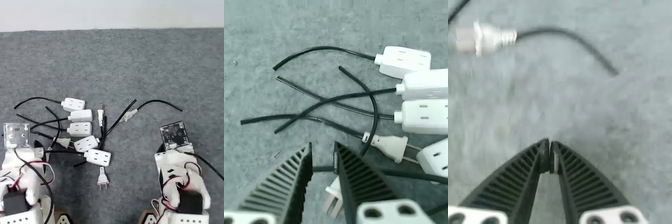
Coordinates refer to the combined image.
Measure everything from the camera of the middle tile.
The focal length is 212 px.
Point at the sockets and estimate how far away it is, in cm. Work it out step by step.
Position in the image: (430, 116)
Opposite edges: (427, 99), (428, 134)
Apparent span = √((428 − 427)² + (134 − 99)²) = 35 px
Real span ≈ 2.9 cm
Distance = focal length × real span / apparent span = 212 × 2.9 / 35 = 17.6 cm
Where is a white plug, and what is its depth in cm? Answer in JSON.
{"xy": [335, 188], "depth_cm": 15.7}
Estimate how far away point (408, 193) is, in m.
0.164
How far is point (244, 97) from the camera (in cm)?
19.8
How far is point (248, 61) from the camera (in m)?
0.214
